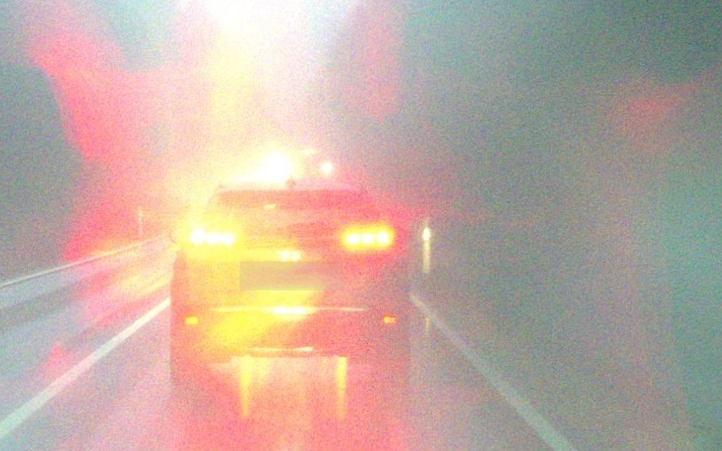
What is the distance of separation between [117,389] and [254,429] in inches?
38.5

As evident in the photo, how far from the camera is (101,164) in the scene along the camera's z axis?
790 inches

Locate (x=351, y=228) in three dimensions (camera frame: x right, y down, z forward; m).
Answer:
(-0.07, 0.02, 20.02)

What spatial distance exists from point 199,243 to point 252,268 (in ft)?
1.41

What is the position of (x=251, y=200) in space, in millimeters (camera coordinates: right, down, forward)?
(-759, -176, 20076)

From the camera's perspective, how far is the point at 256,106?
2004 centimetres

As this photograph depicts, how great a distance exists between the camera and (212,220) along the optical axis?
20.1 m

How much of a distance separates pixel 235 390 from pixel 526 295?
6.91 feet

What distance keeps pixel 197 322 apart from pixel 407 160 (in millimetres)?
1822

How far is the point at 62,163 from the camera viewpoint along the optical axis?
65.9ft

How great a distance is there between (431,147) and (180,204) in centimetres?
178

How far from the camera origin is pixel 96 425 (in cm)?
1980

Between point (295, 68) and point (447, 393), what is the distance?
246 centimetres

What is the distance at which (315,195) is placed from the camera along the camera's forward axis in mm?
20194

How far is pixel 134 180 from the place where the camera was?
20.0 m

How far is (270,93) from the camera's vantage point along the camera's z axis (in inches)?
790

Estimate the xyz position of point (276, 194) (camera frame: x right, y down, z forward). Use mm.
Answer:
(-584, -207, 20024)

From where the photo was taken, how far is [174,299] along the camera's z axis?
19997 mm
